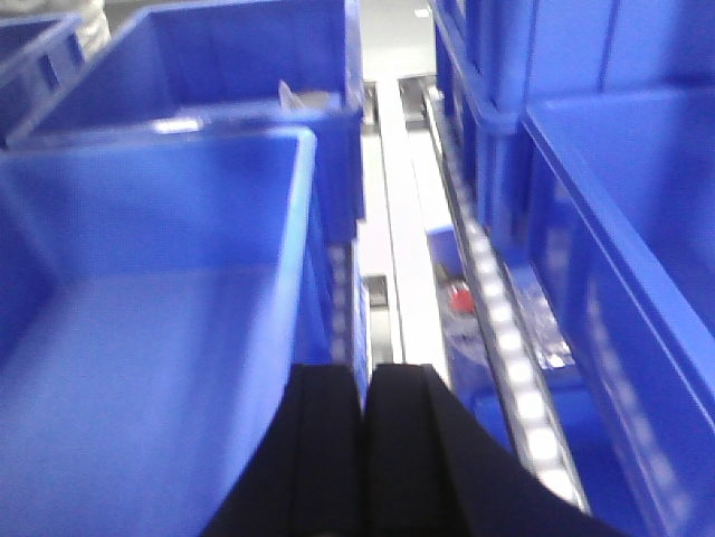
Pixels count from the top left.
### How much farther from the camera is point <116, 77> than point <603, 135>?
0.234 metres

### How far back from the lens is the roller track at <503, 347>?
0.503 metres

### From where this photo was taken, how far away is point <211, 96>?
0.943 metres

